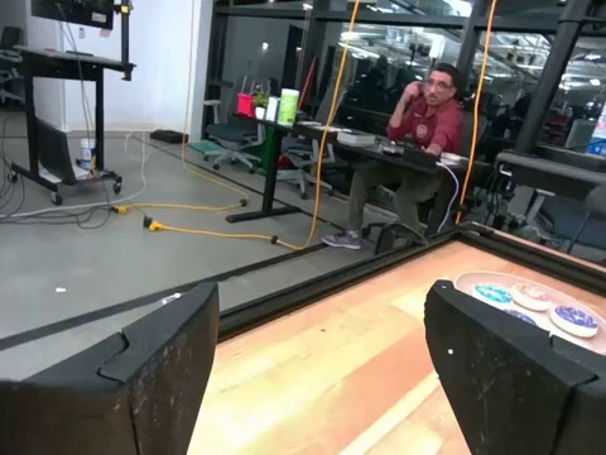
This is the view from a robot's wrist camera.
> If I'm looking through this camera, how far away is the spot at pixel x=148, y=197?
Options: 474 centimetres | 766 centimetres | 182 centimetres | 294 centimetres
294 centimetres
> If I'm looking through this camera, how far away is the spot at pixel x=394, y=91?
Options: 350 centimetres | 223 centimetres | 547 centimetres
350 centimetres
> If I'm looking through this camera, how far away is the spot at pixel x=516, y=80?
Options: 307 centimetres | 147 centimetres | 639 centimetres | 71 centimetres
307 centimetres
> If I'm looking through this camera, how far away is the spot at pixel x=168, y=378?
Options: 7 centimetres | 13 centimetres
7 centimetres
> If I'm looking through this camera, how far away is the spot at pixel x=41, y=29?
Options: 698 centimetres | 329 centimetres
329 centimetres
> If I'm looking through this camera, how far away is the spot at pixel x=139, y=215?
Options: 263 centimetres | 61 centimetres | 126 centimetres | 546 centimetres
263 centimetres
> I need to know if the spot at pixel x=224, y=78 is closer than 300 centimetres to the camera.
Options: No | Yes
No
